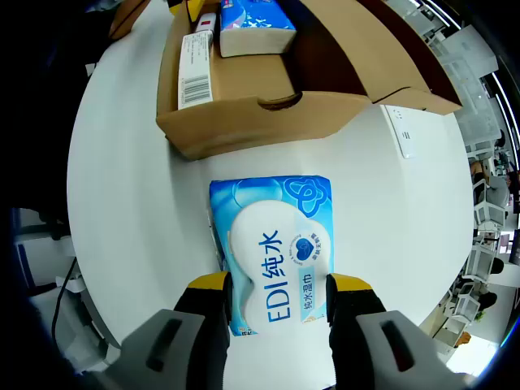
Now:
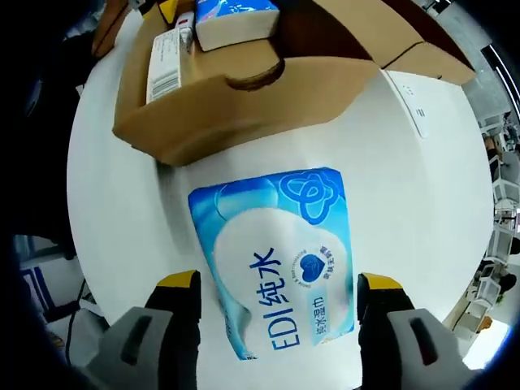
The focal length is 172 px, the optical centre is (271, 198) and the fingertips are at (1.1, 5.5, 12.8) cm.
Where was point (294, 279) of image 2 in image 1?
[290, 257]
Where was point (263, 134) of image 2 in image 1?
[272, 142]
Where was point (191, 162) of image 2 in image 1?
[206, 157]
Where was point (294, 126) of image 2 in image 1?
[297, 138]
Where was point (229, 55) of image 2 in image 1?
[245, 65]
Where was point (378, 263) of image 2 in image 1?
[354, 264]
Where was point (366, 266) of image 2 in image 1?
[344, 264]
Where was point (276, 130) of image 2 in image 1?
[283, 140]
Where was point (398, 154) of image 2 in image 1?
[381, 171]
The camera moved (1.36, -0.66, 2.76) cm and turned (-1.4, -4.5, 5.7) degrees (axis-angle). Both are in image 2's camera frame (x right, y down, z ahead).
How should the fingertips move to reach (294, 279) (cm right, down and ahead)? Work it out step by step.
Same point in image 1: (290, 257)
Lens distortion: too large to triangulate
Depth ≈ 8.2 cm
Right of the camera ≈ 1.2 cm
Down from the camera ≈ 4.2 cm
Offset = (right, down, depth) - fingertips = (1.2, 4.2, 8.2) - (1.1, 5.5, 12.8) = (0.1, -1.3, -4.6) cm
Is that point where the fingertips would close? maybe
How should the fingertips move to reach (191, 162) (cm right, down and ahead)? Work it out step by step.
Same point in image 1: (206, 157)
Lens distortion: too large to triangulate
Depth ≈ 14.1 cm
Right of the camera ≈ -7.2 cm
Down from the camera ≈ -3.3 cm
Offset = (right, down, depth) - fingertips = (-7.2, -3.3, 14.1) - (1.1, 5.5, 12.8) = (-8.3, -8.8, 1.3) cm
Is that point where the fingertips would close? no
